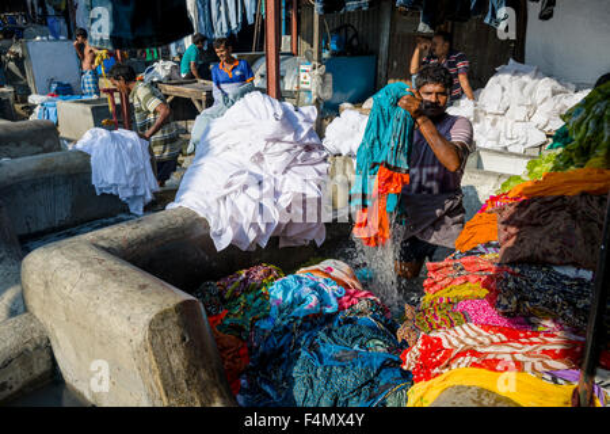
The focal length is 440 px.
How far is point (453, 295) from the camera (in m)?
2.671
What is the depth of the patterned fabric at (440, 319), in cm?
255.3
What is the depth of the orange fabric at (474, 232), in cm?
323.6
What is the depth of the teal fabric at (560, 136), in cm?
398.4
